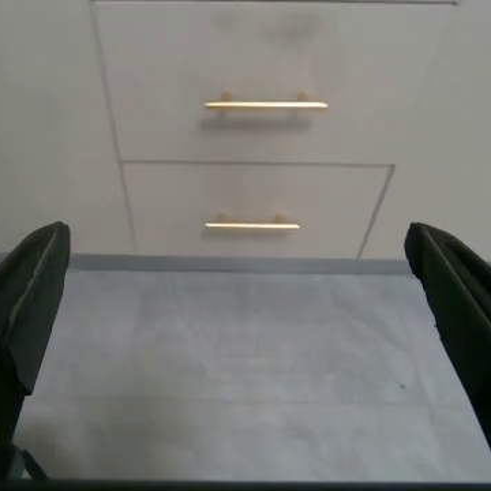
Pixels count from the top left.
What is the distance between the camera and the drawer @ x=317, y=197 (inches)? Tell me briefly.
The range from the camera to the drawer @ x=317, y=197 is 28.6 in.

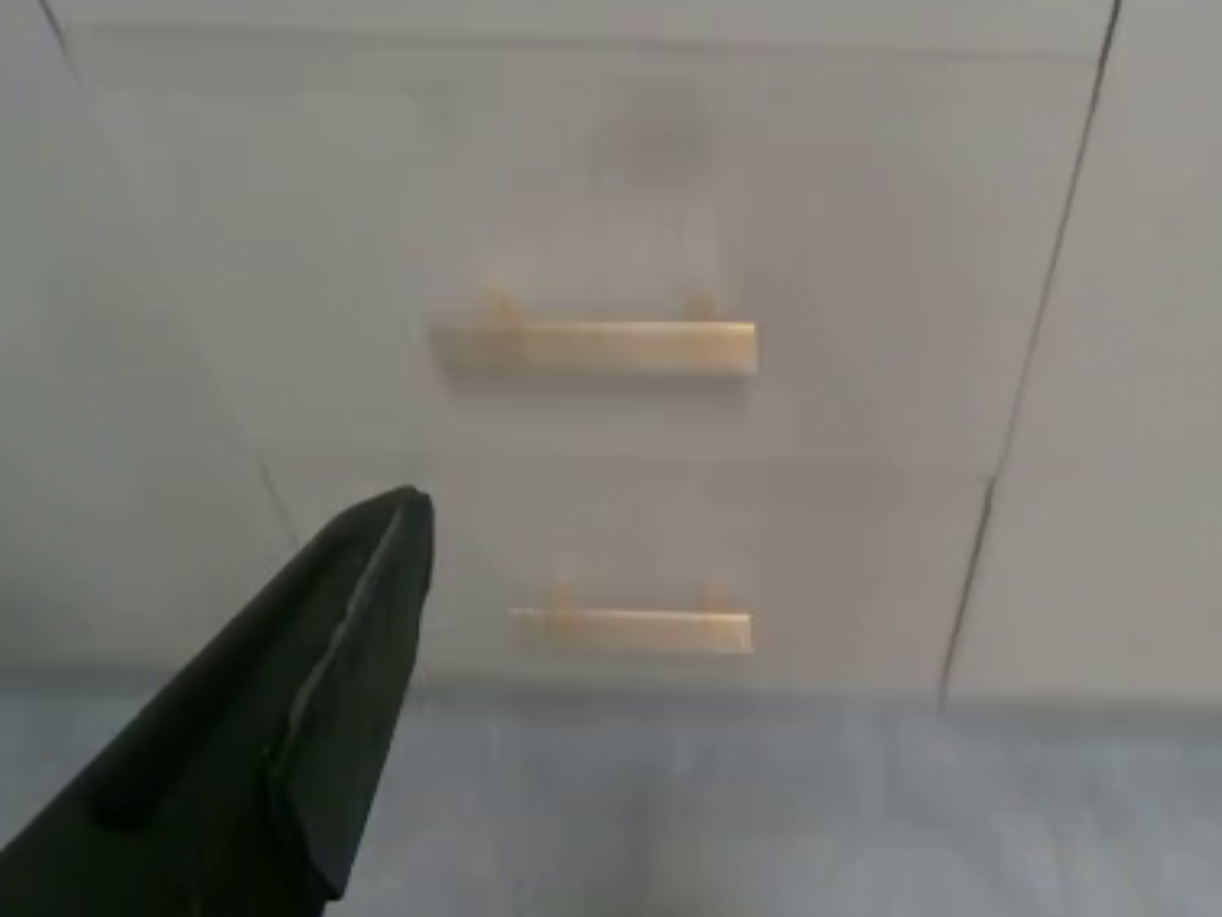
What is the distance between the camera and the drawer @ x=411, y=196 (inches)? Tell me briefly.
The range from the camera to the drawer @ x=411, y=196 is 18.0 in.

